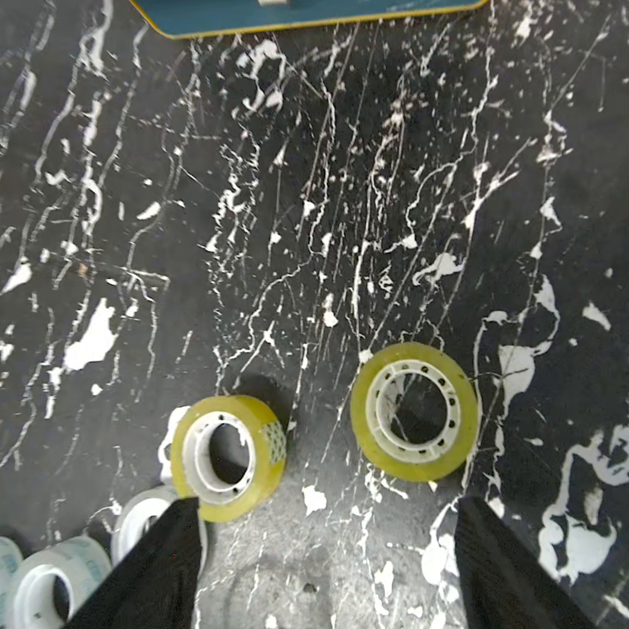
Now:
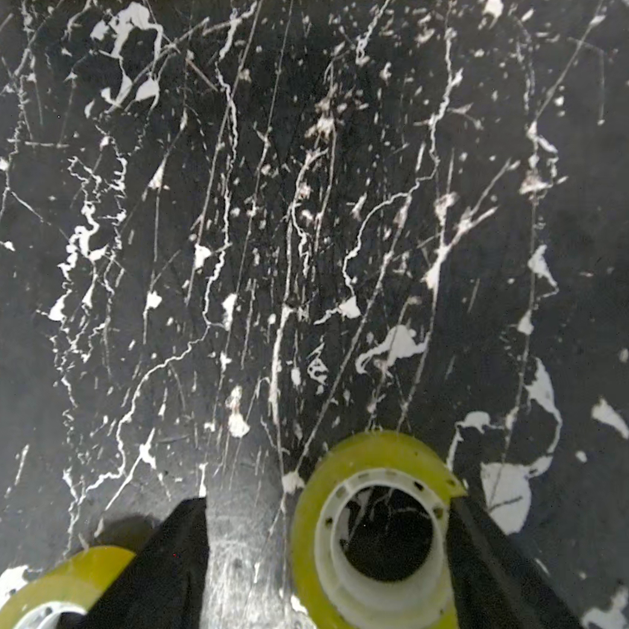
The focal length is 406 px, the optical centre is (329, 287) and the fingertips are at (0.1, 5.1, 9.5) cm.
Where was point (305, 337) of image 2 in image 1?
[378, 261]
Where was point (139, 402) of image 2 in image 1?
[264, 304]
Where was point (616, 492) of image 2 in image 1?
[598, 367]
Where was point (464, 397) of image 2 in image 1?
[489, 301]
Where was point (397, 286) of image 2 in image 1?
[443, 227]
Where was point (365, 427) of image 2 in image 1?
[417, 320]
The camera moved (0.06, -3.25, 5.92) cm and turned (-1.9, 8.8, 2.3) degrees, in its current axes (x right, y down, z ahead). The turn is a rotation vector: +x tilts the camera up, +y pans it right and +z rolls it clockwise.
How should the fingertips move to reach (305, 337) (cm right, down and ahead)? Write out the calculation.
Match in image 1: (378, 261)
Lens distortion: small
With the camera's turn undone = (378, 261) rotated by (1.9, -8.8, -2.3) degrees = (314, 247)
Parallax in y = 247 - 337 = -90 px
Pixels from centre = 247 - 287 = -40 px
Depth = (focal length * move down - pixels from centre * move ahead) / parallax = (406 * (-3.25) - (-40) * 5.92) / (-90) = (-1319.5 - (-236.8)) / (-90) = -1082.7 / (-90) = 12.0 cm
Right of the camera = (x - centre x) * depth / focal length = (305 - 329) * 12.0 / 406 = -0.7 cm
Down from the camera = (y - centre y) * depth / focal length = (337 - 287) * 12.0 / 406 = 1.5 cm
From the fingertips = (right, down, depth) - fingertips = (-0.7, 1.5, 12.0) - (0.1, 5.1, 9.5) = (-0.8, -3.6, 2.5) cm
Between the fingers? no
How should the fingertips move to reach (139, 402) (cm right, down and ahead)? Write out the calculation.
Match in image 1: (264, 304)
Lens distortion: small
With the camera's turn undone = (264, 304) rotated by (1.9, -8.8, -2.3) degrees = (199, 295)
Parallax in y = 295 - 402 = -107 px
Pixels from centre = 295 - 287 = 8 px
Depth = (focal length * move down - pixels from centre * move ahead) / parallax = (406 * (-3.25) - 8 * 5.92) / (-107) = (-1319.5 - 47.36) / (-107) = -1366.86 / (-107) = 12.8 cm
Right of the camera ≈ -6.0 cm
Down from the camera ≈ 3.4 cm
From the fingertips = (right, down, depth) - fingertips = (-6.0, 3.4, 12.8) - (0.1, 5.1, 9.5) = (-6.1, -1.7, 3.3) cm
Between the fingers? no
